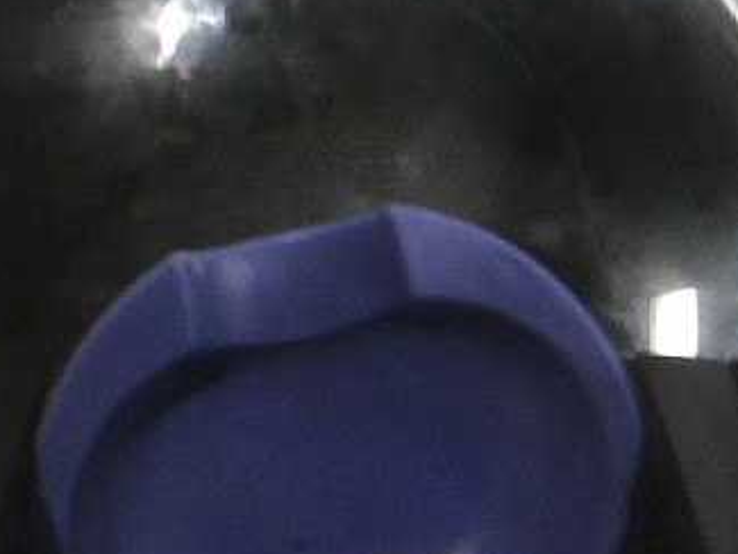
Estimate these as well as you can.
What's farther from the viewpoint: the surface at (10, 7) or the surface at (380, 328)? the surface at (10, 7)
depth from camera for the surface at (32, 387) 4.0 in
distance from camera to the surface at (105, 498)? 3.8 in
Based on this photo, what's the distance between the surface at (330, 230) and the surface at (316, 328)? 0.3 in
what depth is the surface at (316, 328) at 3.6 in
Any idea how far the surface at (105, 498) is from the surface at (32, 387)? 0.5 in
